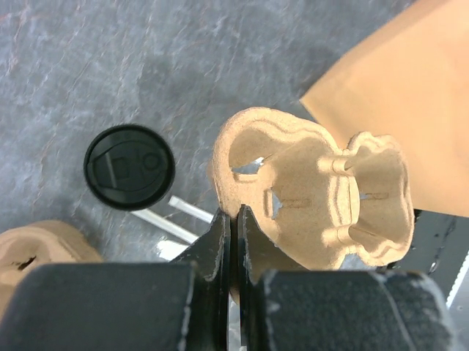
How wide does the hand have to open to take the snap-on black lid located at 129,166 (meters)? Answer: 0.083 m
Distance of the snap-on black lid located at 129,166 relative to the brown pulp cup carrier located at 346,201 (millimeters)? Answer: 201 mm
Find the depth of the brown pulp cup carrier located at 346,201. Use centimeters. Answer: 18.4 cm
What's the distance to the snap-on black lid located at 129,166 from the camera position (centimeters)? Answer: 27.9 cm
